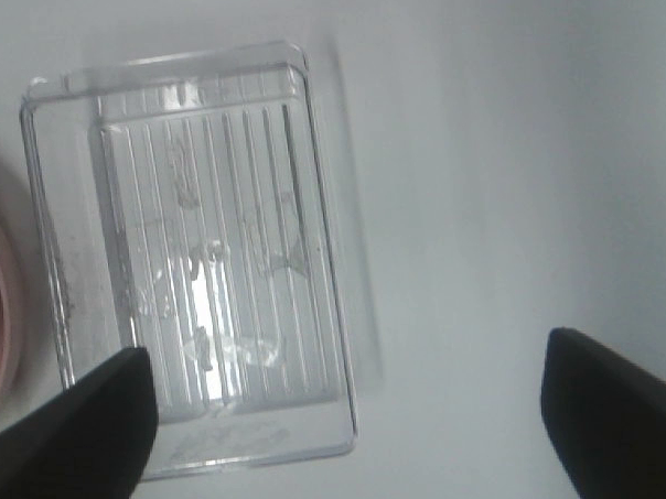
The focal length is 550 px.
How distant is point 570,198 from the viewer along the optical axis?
0.301 meters

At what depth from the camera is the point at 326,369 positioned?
0.312m

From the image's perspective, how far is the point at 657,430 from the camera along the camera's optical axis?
82mm

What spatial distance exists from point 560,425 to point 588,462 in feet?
0.034

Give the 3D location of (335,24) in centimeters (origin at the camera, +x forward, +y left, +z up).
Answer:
(29.9, -0.2, 12.3)

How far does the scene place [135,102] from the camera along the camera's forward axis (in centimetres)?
29.9

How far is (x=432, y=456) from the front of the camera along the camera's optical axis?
12.34 inches

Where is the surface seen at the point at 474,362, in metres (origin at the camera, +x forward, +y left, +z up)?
(0.309, -0.079, -0.063)

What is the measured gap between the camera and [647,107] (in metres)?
0.297

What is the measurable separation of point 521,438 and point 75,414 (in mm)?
276

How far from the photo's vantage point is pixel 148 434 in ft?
0.384

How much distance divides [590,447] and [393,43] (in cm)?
24.7

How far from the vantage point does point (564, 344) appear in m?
0.110

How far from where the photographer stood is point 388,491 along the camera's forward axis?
1.035ft

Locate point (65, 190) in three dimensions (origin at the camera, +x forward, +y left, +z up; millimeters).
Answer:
(304, 146, 33)

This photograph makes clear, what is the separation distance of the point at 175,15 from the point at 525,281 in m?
0.241

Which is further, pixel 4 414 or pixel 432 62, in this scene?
pixel 4 414

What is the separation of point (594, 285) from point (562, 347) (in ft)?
0.714

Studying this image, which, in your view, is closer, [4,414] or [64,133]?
[64,133]

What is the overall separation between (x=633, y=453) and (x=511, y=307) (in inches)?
8.80
